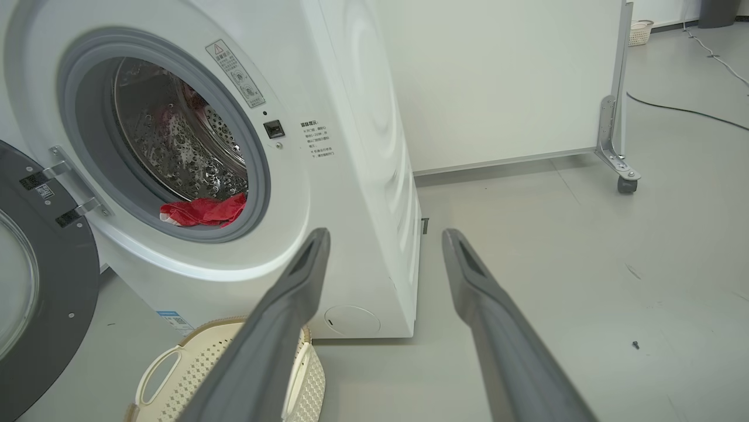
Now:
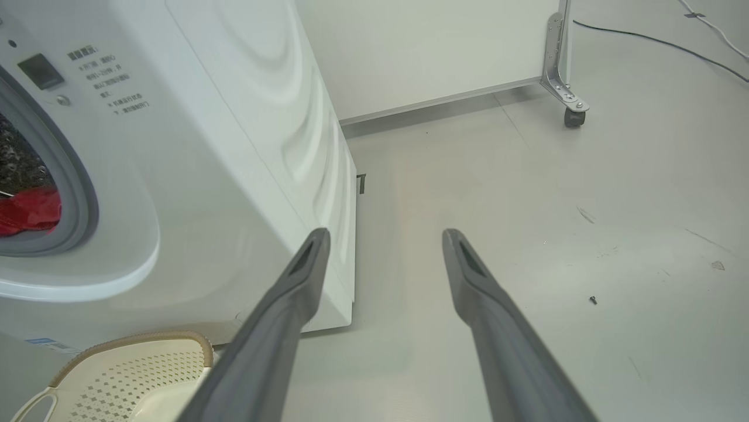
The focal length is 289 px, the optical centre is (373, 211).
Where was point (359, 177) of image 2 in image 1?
[423, 220]
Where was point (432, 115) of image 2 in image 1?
[491, 173]
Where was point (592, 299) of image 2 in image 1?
[635, 344]
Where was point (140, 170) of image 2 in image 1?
[310, 191]
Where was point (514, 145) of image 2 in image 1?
[567, 205]
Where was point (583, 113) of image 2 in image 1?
[635, 182]
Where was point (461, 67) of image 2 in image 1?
[520, 135]
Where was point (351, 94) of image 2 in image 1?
[422, 151]
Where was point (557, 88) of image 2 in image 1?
[610, 158]
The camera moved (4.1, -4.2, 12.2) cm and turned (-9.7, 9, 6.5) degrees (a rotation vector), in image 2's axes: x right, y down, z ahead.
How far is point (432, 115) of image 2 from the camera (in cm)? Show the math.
In image 1: (491, 173)
Lens distortion: small
With the camera's turn undone = (491, 173) rotated by (9.7, -9, -6.5) degrees = (437, 114)
Shift in x = 437 - 432 = 5 px, too small to triangulate
Estimated depth ~ 89.3 cm
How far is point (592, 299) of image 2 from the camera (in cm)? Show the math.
In image 1: (635, 344)
Lens distortion: too large to triangulate
Estimated depth ~ 42.2 cm
